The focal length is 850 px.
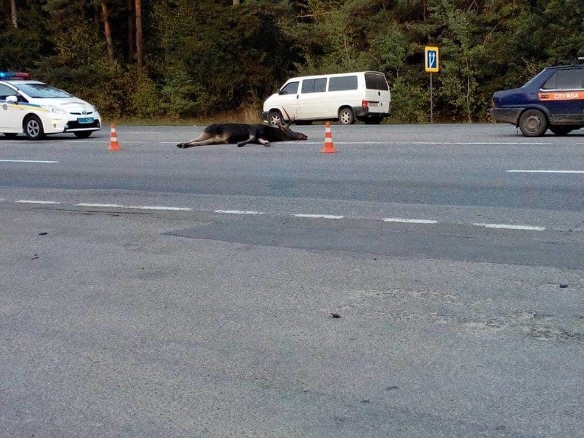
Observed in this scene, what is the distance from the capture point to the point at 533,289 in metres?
6.02

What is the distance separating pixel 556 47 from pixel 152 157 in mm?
19279

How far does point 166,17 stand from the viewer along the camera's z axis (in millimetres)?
46281

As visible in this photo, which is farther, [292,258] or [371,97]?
[371,97]

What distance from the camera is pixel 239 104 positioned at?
4344 cm

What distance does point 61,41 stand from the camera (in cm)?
4959

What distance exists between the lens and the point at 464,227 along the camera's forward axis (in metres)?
8.41

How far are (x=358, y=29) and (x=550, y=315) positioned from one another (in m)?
34.2

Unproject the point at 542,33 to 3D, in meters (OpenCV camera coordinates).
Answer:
(9.33, -6.90, 31.58)

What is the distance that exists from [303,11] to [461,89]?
47.0ft

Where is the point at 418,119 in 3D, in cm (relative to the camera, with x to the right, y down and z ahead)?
(499, -392, 3338)

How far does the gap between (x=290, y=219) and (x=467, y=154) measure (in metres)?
6.32

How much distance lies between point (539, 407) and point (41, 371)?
2.69m

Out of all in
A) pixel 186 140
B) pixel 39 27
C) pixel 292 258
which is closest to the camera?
pixel 292 258

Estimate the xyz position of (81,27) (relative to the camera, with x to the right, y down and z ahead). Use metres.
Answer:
(-12.31, -11.21, 49.50)

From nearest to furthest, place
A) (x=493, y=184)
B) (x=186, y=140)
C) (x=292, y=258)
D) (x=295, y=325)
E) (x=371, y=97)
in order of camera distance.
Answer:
(x=295, y=325) → (x=292, y=258) → (x=493, y=184) → (x=186, y=140) → (x=371, y=97)

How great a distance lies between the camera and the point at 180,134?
78.5 feet

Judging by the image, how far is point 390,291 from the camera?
6.12m

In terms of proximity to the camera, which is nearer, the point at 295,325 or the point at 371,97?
the point at 295,325

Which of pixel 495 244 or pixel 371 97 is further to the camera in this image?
pixel 371 97

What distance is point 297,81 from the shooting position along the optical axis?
3089 cm

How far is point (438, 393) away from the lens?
422cm

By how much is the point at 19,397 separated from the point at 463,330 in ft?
8.48
